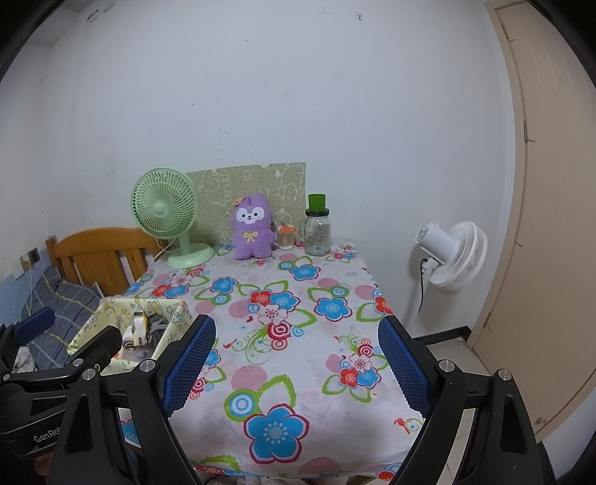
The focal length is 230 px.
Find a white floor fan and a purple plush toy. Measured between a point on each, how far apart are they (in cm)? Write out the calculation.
White floor fan: pixel (458, 251), depth ≈ 66.4 cm
Purple plush toy: pixel (253, 238), depth ≈ 70.6 cm
Offset across the image ≈ 70.5 cm
Depth offset = 70.6 − 66.4 = 4.2 cm
Total distance = √(offset across the image² + depth offset²) = √(70.5² + 4.2²) = 70.6 cm
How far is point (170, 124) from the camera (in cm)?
65.0
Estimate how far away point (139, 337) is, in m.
0.288
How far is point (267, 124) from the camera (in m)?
0.685
